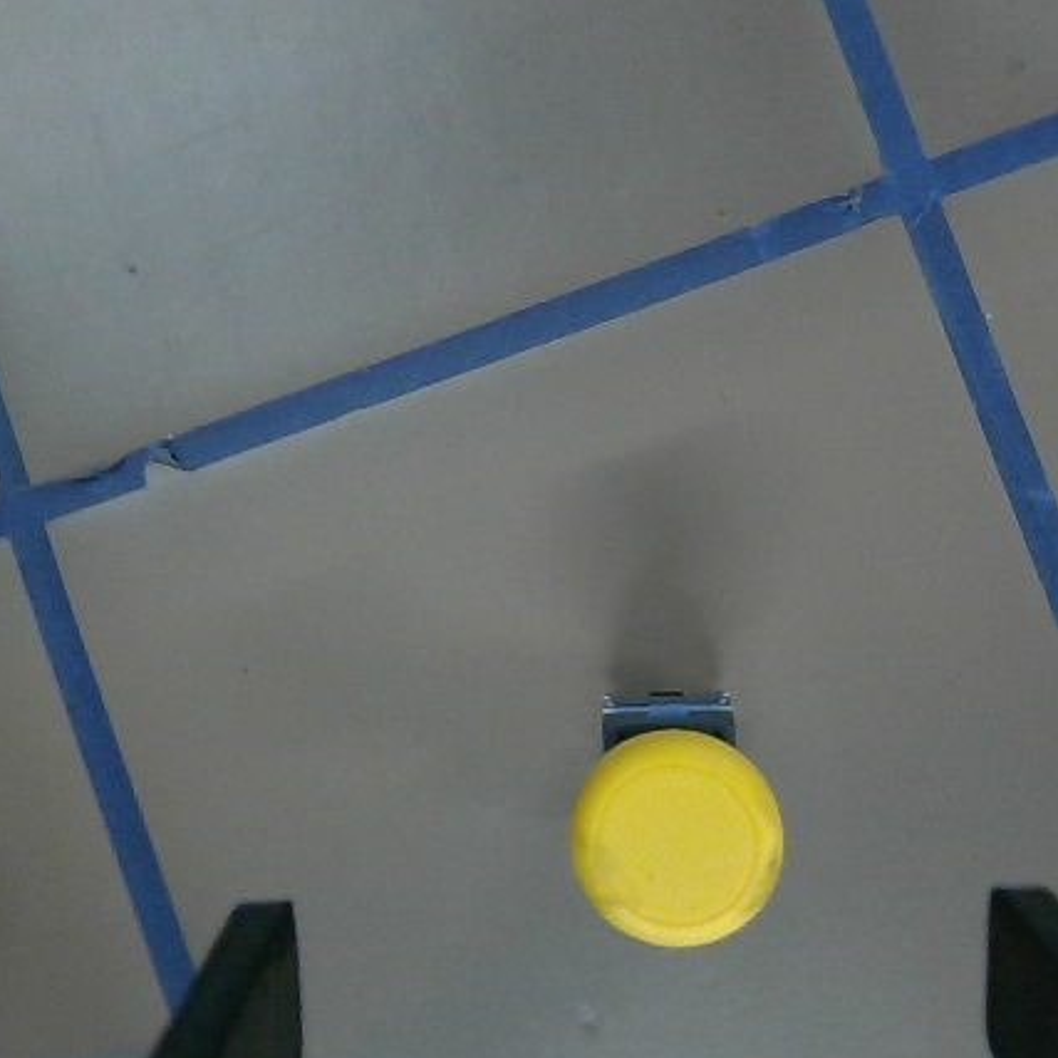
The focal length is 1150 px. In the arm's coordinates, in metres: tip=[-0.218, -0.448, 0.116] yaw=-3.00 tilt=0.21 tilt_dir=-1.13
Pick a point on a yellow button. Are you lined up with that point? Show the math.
Yellow button: pixel (675, 821)
Going straight down, the gripper lands at: (634, 830)
Gap right in the image ≈ 0.008 m
Gap up in the image ≈ 0.002 m
Image right, in the arm's axes = (cos(yaw), sin(yaw)) = (cos(-3.00), sin(-3.00)) = (-0.990, -0.141)
Image up, in the arm's axes = (-sin(yaw), cos(yaw)) = (0.141, -0.990)
Move = gap right * image right + gap up * image up = 0.008 * (-0.990, -0.141) + 0.002 * (0.141, -0.990) = (-0.008, -0.003) m
Goal = tip + move = (-0.218, -0.448) + (-0.008, -0.003) = (-0.226, -0.451) m
Length of the move = sqrt((-0.008)^2 + (-0.003)^2) = 0.009 m
Lined up (within 0.02 m)? 0.009 < 0.02, so yes
